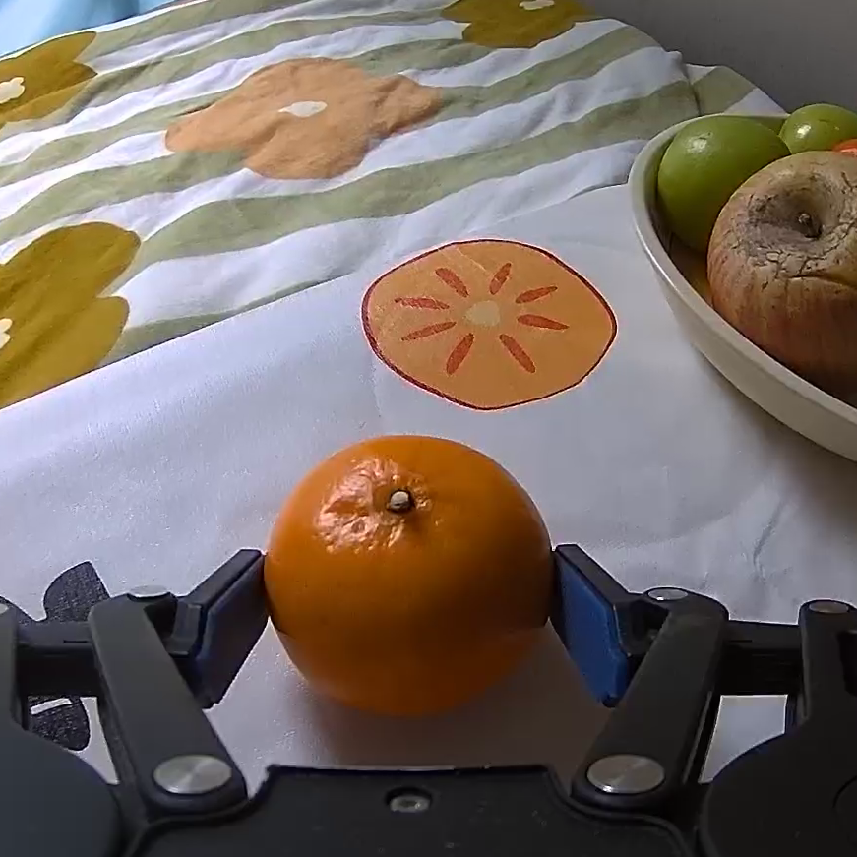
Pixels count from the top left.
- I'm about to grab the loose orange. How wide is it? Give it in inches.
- roughly 2.1 in
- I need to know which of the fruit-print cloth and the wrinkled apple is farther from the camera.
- the fruit-print cloth
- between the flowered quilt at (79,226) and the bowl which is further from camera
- the flowered quilt
